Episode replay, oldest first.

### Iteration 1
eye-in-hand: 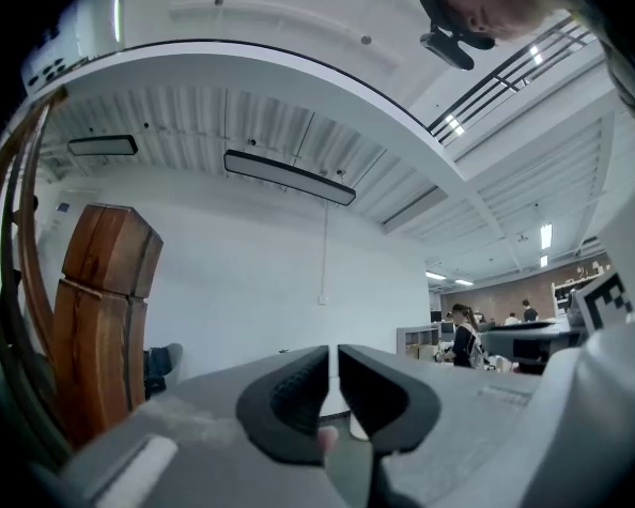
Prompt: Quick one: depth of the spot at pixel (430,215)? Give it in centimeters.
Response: 200 cm

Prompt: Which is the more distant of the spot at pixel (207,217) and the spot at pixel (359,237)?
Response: The spot at pixel (359,237)


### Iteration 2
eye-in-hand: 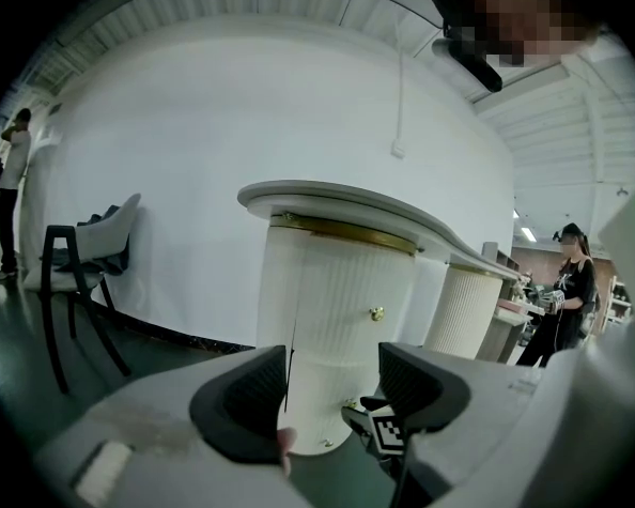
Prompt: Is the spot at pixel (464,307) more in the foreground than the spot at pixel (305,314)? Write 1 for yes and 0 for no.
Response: 0

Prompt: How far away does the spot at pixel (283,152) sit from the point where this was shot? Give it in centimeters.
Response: 69 cm

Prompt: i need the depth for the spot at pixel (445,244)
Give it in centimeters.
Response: 22 cm

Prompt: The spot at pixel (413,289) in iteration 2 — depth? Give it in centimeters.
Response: 93 cm

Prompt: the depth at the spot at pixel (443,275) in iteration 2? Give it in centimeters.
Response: 98 cm

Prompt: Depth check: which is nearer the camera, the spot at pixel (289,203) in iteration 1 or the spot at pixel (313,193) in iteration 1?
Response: The spot at pixel (313,193) in iteration 1

